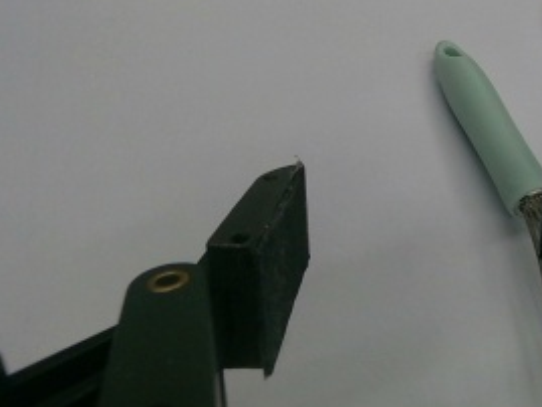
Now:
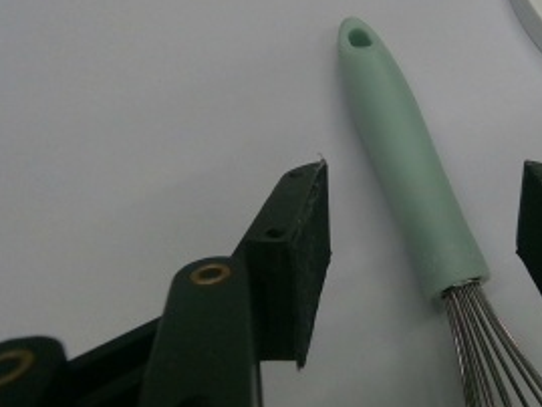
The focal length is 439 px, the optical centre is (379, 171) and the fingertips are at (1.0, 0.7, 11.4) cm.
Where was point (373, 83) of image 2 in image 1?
[465, 76]
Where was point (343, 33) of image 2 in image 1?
[439, 49]
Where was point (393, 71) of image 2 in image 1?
[479, 71]
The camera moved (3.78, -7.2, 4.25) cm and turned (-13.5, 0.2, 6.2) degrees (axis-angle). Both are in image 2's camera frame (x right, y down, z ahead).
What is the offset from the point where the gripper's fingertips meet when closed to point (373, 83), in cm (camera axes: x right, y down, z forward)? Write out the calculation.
Same point in image 1: (465, 76)
Lens distortion: small
Without the rotation = (465, 76) rotated by (13.5, -0.2, -6.2) degrees = (453, -50)
Parallax in y = -50 - 83 = -133 px
Pixels from centre = -50 - 171 = -221 px
Depth = (focal length × move down - pixels from centre × move ahead) / parallax = (439 × (-7.2) - (-221) × 4.25) / (-133) = (-3160.8 - (-939.25)) / (-133) = -2221.55 / (-133) = 16.7 cm
Right of the camera = (x - centre x) × depth / focal length = (373 - 379) × 16.7 / 439 = -0.2 cm
Down from the camera = (y - centre y) × depth / focal length = (83 - 171) × 16.7 / 439 = -3.3 cm
Offset = (right, down, depth) - fingertips = (-0.2, -3.3, 16.7) - (1.0, 0.7, 11.4) = (-1.2, -4.0, 5.3) cm
Between the fingers? no
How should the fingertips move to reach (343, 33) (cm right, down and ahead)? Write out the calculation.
Same point in image 1: (439, 49)
Lens distortion: small
Without the rotation = (439, 49) rotated by (13.5, -0.2, -6.2) degrees = (423, -79)
Parallax in y = -79 - 33 = -112 px
Pixels from centre = -79 - 171 = -250 px
Depth = (focal length × move down - pixels from centre × move ahead) / parallax = (439 × (-7.2) - (-250) × 4.25) / (-112) = (-3160.8 - (-1062.5)) / (-112) = -2098.3 / (-112) = 18.7 cm
Right of the camera = (x - centre x) × depth / focal length = (343 - 379) × 18.7 / 439 = -1.5 cm
Down from the camera = (y - centre y) × depth / focal length = (33 - 171) × 18.7 / 439 = -5.9 cm
Offset = (right, down, depth) - fingertips = (-1.5, -5.9, 18.7) - (1.0, 0.7, 11.4) = (-2.5, -6.6, 7.3) cm
Between the fingers? no
